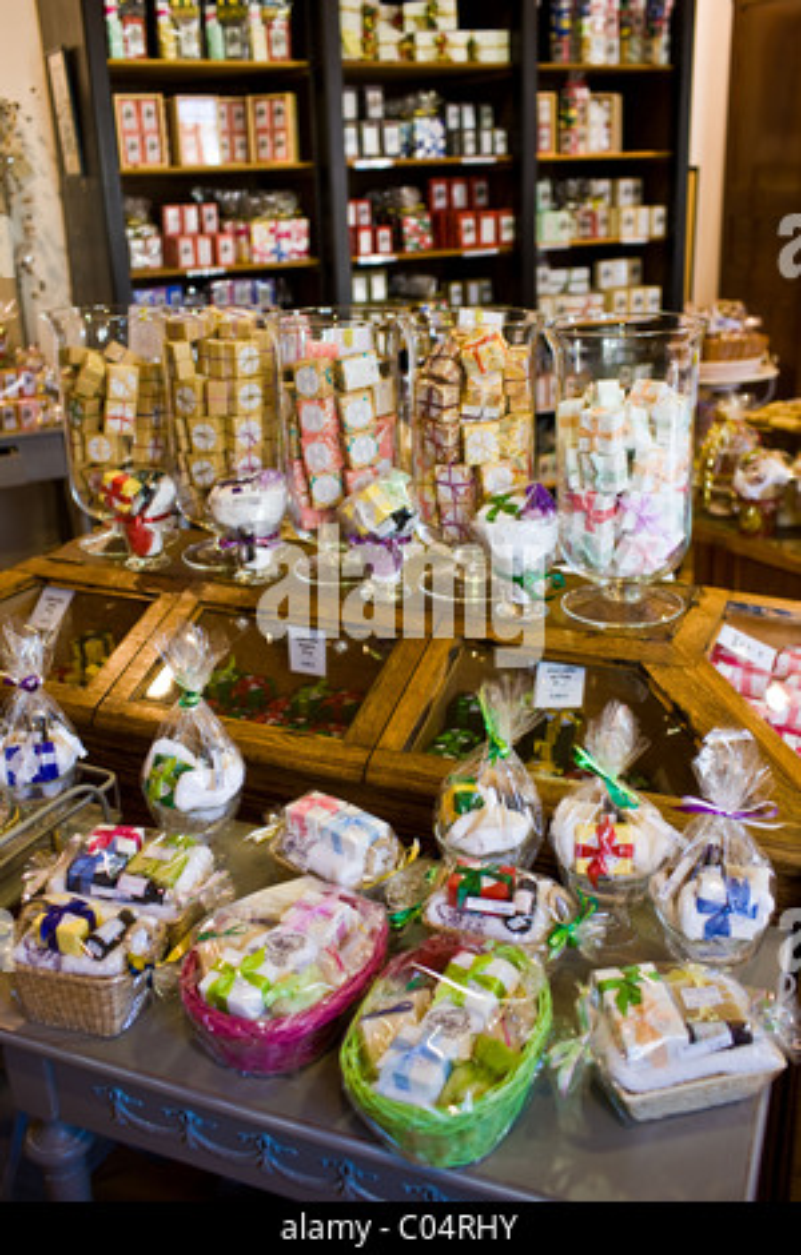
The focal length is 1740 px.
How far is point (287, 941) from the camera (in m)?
1.658
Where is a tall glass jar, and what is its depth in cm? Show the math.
Location: (626, 460)
Opposite edges: (623, 626), (626, 319)
Span in pixels = sqrt((626 - 623)^2 + (626 - 319)^2) = 307 px
Actual span: about 34.5 cm
Distance from the camera = focal length * actual span / span in pixels = 1740 * 34.5 / 307 = 195.5 cm
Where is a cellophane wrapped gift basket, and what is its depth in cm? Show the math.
Location: (719, 858)
Opposite edges: (706, 962), (738, 730)
Span in pixels = sqrt((738 - 706)^2 + (962 - 730)^2) = 234 px
Actual span: about 22.8 cm
Distance from the camera = focal length * actual span / span in pixels = 1740 * 22.8 / 234 = 169.5 cm
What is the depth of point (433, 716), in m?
1.997
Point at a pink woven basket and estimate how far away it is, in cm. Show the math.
Location: (287, 1029)
Opposite edges: (209, 1050), (385, 957)
Span in pixels = sqrt((385 - 209)^2 + (1050 - 957)^2) = 199 px
Actual span: about 18.3 cm
Distance from the camera = focal length * actual span / span in pixels = 1740 * 18.3 / 199 = 160.0 cm
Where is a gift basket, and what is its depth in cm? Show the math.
Location: (610, 823)
Opposite edges: (607, 703), (615, 941)
Span in pixels = sqrt((615 - 607)^2 + (941 - 703)^2) = 238 px
Actual span: about 23.9 cm
Distance from the camera = focal length * actual span / span in pixels = 1740 * 23.9 / 238 = 174.7 cm
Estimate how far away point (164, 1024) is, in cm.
167.8
